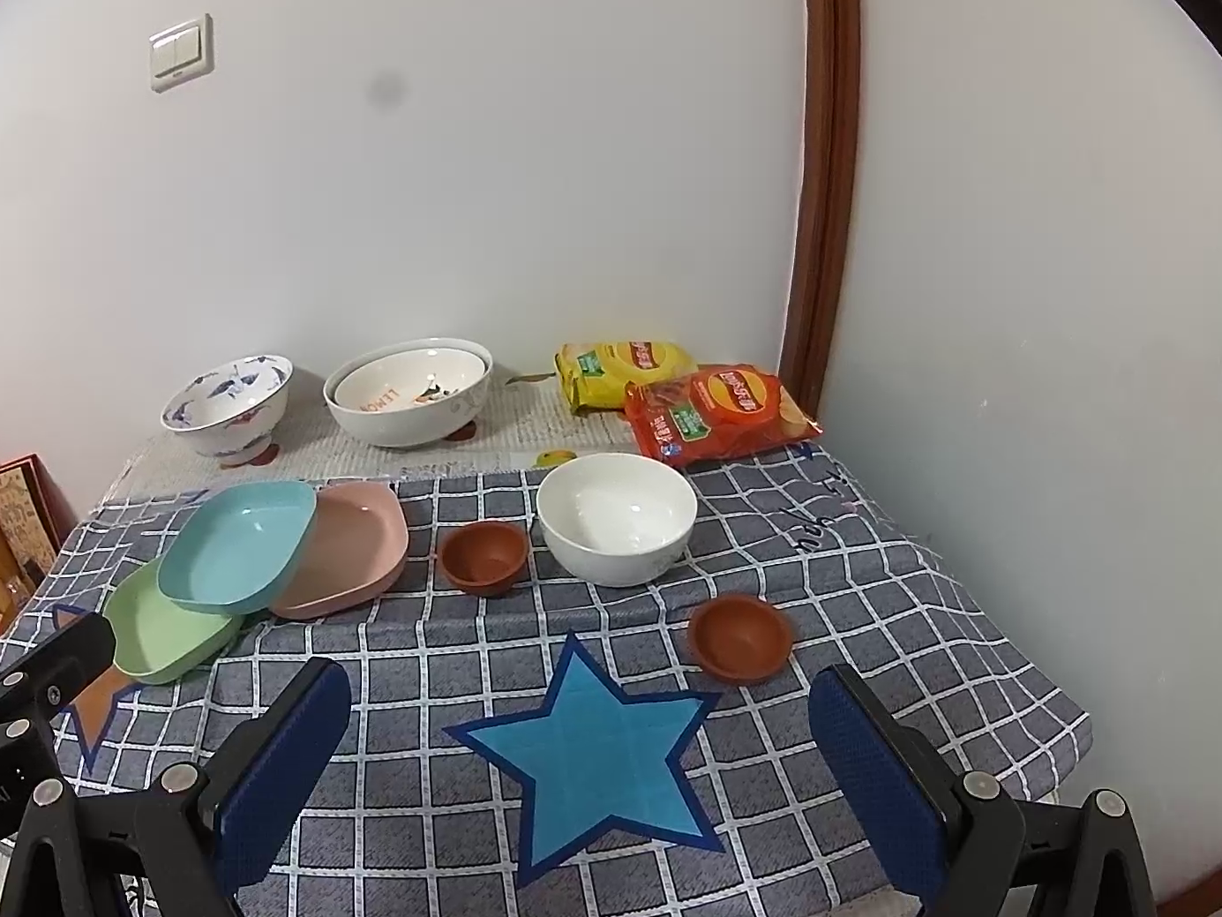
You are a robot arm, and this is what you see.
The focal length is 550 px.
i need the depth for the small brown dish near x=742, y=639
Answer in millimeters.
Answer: 364 mm
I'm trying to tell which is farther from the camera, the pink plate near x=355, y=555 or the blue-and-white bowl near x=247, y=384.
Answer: The blue-and-white bowl
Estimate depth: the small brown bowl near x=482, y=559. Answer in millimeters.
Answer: 433 mm
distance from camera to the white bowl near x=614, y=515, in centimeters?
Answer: 45.7 cm
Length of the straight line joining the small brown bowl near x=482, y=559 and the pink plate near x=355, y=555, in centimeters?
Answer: 11.6 cm
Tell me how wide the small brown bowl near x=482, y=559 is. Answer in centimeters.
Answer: 7.0 cm
